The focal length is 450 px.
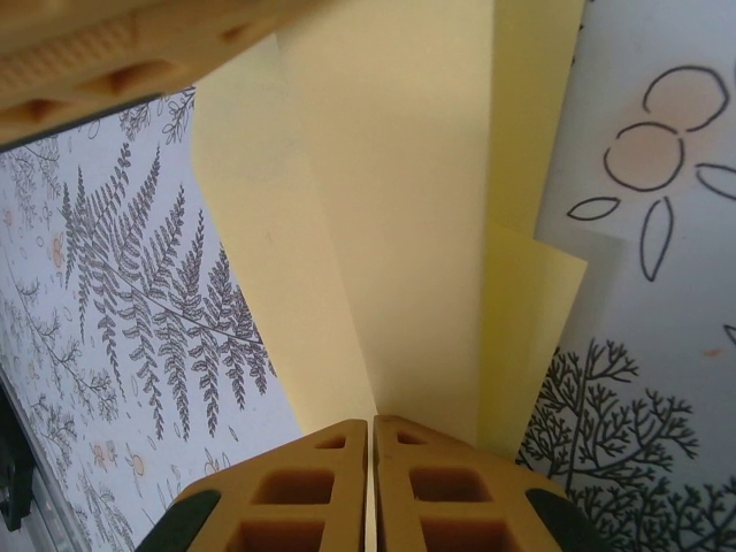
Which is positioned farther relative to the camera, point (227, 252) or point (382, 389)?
point (227, 252)

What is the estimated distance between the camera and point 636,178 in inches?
2.43

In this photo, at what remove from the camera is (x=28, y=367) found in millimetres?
267

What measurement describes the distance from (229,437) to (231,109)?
0.303ft

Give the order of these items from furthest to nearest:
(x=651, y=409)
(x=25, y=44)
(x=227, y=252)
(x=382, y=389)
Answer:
(x=227, y=252) → (x=382, y=389) → (x=651, y=409) → (x=25, y=44)

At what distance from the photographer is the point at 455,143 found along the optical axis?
74 millimetres

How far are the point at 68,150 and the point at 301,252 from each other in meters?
0.149

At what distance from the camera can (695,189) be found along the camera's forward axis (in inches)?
2.27

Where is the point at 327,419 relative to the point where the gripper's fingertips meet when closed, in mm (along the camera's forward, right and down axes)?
(13, -10, 0)

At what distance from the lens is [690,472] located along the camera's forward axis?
0.061 metres

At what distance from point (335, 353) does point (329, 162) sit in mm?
42

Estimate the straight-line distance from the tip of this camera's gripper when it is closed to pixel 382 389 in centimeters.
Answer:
1.1

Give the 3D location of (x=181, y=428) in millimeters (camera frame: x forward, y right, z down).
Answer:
(153, -64, 52)

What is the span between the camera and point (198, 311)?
137 mm

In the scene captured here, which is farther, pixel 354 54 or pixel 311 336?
pixel 311 336

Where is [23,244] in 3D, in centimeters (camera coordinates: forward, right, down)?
(24.7, -19.0, -1.7)

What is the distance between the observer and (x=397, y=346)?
0.292 ft

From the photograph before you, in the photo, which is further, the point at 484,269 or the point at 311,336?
the point at 311,336

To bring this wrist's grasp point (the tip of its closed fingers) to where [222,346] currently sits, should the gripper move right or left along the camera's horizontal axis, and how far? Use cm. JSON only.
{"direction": "left", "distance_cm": 4.3}

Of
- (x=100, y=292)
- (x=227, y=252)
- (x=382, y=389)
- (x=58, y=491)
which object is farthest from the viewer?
(x=58, y=491)

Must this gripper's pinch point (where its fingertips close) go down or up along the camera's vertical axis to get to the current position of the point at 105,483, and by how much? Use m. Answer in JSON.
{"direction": "down", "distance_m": 0.061}

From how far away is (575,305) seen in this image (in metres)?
0.068

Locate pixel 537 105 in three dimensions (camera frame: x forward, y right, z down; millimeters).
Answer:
(67, 25, -25)

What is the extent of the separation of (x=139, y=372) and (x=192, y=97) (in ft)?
0.337

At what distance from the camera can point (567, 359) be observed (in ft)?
0.230
